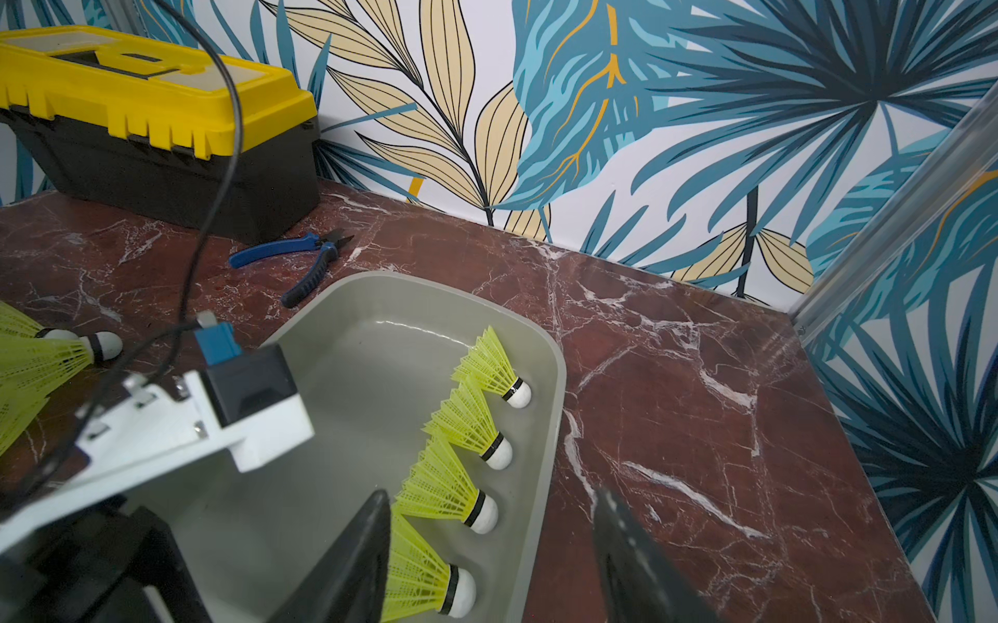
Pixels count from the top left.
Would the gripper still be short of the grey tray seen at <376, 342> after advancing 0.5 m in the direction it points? No.
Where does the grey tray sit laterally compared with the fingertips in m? 0.132 m left.
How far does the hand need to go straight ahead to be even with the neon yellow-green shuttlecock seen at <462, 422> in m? 0.161 m.
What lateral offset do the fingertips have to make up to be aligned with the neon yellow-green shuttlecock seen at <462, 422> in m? 0.025 m left.
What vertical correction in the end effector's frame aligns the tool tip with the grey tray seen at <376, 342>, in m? 0.121 m down.
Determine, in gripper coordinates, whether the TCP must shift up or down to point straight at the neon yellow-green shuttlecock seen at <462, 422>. Down.
